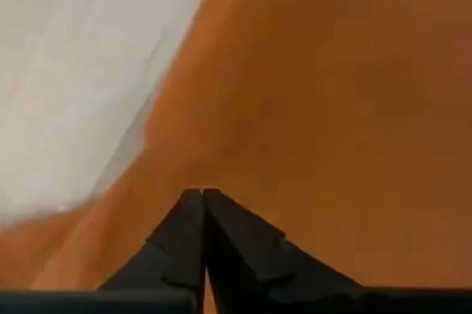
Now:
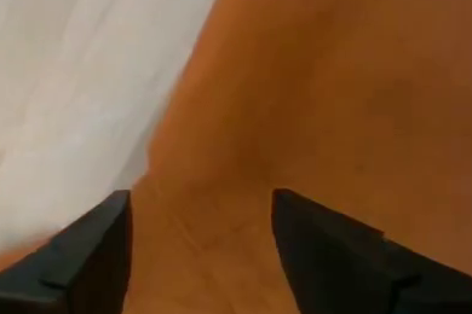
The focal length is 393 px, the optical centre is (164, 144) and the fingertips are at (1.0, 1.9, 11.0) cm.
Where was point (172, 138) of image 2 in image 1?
[166, 118]
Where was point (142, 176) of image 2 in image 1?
[138, 155]
